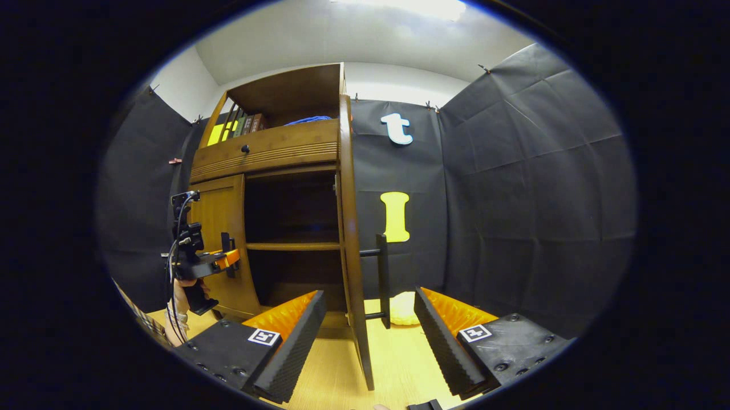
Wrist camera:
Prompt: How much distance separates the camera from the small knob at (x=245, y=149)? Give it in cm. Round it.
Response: Approx. 29cm.

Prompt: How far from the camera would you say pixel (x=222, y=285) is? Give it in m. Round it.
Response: Approx. 0.28m.

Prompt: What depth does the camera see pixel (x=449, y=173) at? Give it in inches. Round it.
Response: Approx. 27in.

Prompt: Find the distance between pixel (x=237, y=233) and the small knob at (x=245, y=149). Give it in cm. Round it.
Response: Approx. 19cm.

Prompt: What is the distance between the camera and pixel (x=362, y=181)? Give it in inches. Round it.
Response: Approx. 24in.

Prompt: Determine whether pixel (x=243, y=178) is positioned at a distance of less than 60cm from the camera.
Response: Yes.

